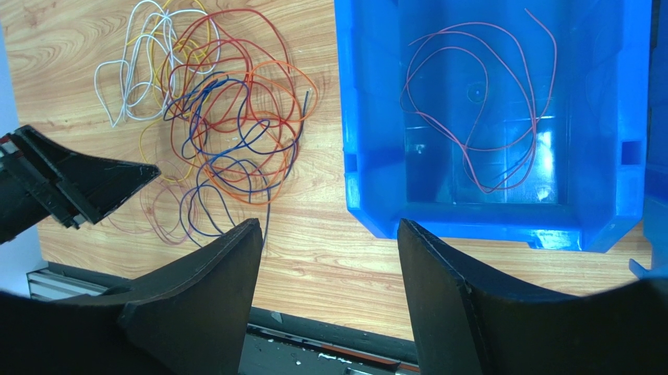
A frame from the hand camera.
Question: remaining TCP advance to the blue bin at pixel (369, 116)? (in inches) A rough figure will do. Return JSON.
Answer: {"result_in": 4}

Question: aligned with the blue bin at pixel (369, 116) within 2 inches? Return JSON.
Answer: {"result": true}

